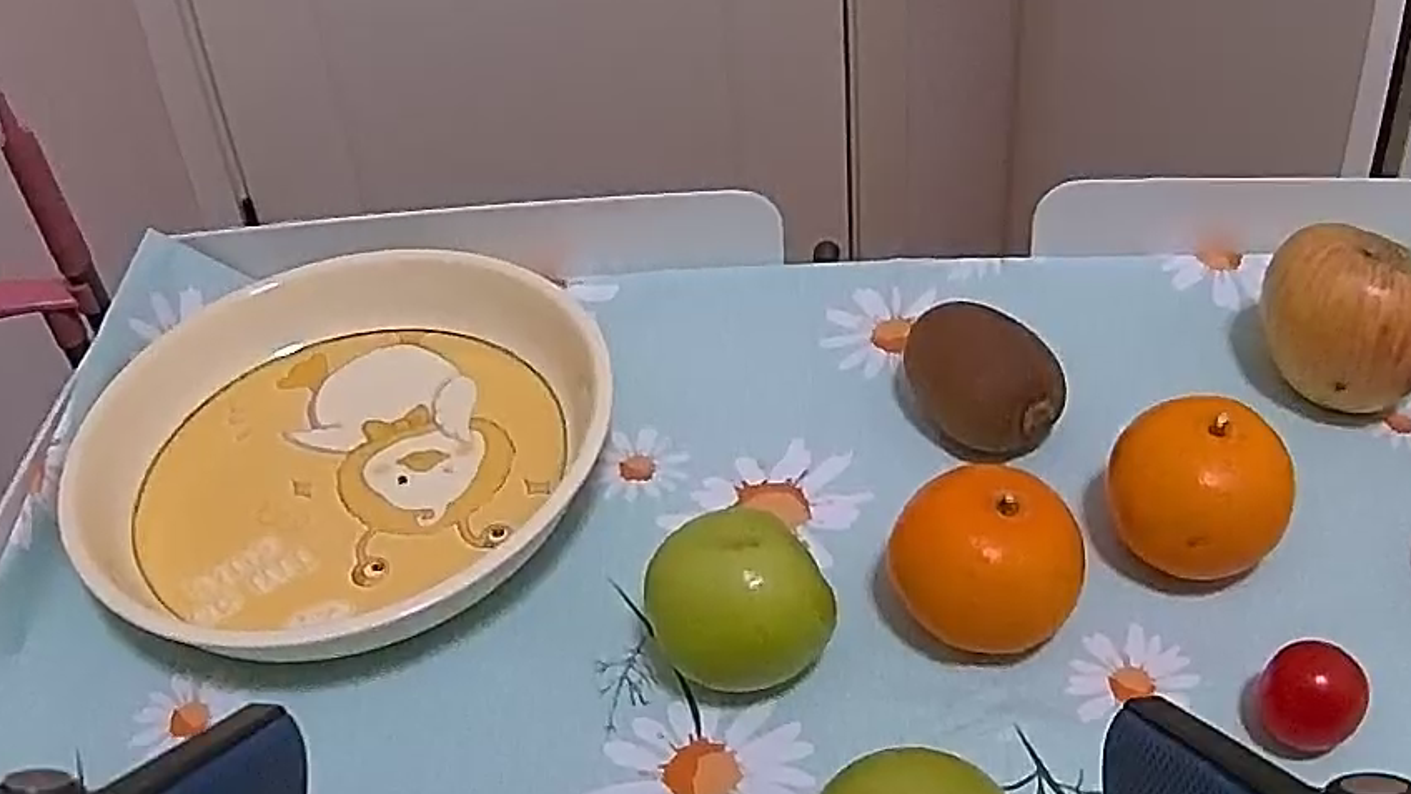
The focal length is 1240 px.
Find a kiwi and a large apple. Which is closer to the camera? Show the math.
Kiwi: pixel (980, 373), depth: about 40.8 cm
Large apple: pixel (739, 606), depth: about 32.8 cm
Compare the depths: 32.8 < 40.8
Closer: large apple
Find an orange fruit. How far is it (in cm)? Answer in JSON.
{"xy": [1202, 478], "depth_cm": 34.6}
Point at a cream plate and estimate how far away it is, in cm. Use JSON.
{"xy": [343, 448], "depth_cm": 44.0}
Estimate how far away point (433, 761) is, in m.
0.344
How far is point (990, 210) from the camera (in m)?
1.501
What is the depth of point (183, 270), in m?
0.488
